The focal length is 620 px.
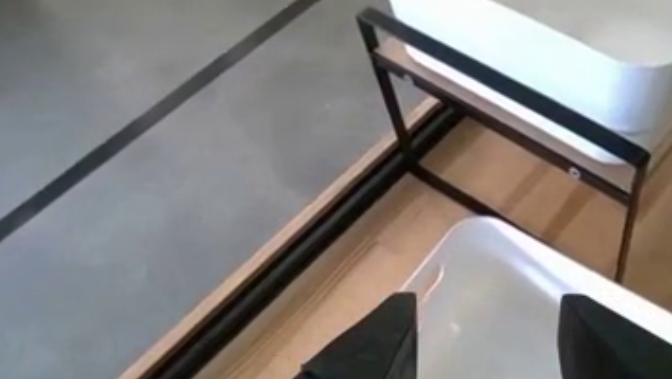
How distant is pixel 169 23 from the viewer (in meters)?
2.37

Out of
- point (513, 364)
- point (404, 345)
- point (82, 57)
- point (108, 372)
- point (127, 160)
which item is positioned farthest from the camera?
point (82, 57)

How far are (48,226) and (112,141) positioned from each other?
1.063 feet

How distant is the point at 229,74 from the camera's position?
2.12 metres

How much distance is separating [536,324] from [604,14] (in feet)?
0.72

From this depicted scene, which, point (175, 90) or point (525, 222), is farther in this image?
point (175, 90)

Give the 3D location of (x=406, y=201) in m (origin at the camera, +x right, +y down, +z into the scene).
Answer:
(0.061, 0.011, 0.520)

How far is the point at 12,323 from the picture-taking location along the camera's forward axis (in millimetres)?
1713

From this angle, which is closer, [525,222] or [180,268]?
[525,222]

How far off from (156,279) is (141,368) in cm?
125.3

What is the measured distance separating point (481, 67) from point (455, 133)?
0.22 metres

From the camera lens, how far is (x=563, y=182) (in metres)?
0.49

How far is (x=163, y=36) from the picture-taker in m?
2.33

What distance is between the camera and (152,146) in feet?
6.55

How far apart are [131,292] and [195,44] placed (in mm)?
965

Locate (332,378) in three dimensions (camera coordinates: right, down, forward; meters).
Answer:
(0.000, 0.022, 0.072)

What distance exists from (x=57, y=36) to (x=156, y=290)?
4.157ft

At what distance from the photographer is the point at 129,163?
197.1 cm

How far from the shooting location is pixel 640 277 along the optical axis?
42.6 cm

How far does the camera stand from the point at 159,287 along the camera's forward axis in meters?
1.67

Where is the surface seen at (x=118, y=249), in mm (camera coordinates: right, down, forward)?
(-577, 164, 1777)

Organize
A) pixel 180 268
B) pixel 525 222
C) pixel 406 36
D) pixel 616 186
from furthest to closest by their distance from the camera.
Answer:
pixel 180 268 → pixel 525 222 → pixel 406 36 → pixel 616 186

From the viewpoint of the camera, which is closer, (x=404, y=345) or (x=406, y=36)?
(x=404, y=345)
